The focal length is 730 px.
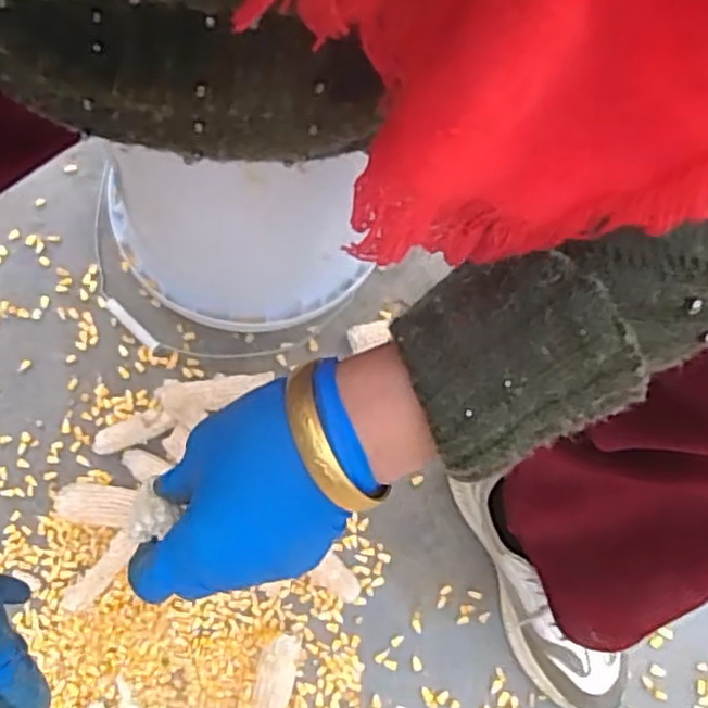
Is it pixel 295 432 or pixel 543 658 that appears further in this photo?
pixel 543 658

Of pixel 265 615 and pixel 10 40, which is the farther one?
pixel 265 615

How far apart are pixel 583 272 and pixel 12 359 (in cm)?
64.2

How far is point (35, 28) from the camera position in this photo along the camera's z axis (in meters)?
0.315

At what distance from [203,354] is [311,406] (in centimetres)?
52.4

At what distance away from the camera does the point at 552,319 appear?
0.877 feet

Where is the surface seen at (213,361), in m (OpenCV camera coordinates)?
(-0.154, 0.010, 0.785)

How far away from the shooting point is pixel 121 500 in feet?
2.202

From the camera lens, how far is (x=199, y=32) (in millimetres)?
312

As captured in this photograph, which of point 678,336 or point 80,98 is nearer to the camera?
point 678,336

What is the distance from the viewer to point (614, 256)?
0.274m

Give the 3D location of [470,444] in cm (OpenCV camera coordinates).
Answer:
(4.1, 3.4, 27.3)

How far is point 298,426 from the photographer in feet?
0.919

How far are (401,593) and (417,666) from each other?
0.231 ft

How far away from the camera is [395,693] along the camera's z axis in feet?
2.234

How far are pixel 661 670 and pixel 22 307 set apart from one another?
0.747 metres

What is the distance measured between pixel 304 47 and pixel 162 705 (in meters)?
0.576

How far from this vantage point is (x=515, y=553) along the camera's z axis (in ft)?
2.149

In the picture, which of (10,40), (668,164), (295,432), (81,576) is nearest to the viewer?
(668,164)

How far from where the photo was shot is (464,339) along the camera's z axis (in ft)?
0.877

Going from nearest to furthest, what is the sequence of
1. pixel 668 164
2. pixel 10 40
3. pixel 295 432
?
pixel 668 164, pixel 295 432, pixel 10 40

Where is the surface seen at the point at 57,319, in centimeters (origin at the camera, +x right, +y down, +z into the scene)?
(-32.2, -3.6, 76.7)

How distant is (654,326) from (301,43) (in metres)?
0.178
